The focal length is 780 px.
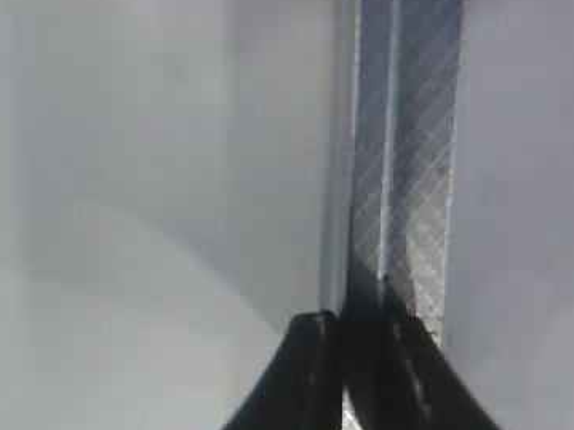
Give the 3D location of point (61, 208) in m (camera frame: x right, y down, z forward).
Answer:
(-0.036, -0.001, 0.128)

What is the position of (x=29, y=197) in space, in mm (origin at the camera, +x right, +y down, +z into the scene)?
(-40, -3, 127)

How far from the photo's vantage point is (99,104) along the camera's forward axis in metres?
0.122

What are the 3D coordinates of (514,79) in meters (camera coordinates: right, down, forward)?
(0.037, -0.022, 0.126)

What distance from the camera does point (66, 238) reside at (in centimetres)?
13.0

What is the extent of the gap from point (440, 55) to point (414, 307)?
4.3 centimetres

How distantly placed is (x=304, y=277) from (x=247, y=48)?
0.040 m

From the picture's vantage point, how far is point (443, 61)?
12.3cm

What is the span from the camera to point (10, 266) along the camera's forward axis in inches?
5.14

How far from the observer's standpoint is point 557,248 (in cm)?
13.6

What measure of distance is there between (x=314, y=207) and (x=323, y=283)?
1.4 cm

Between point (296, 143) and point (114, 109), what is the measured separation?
29mm

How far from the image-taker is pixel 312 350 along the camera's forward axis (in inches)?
4.06

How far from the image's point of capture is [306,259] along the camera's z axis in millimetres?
135

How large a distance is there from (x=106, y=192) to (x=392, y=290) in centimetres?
5.0

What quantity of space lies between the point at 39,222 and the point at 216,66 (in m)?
0.038

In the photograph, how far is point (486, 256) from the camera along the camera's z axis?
0.444 feet

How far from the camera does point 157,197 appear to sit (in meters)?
0.129
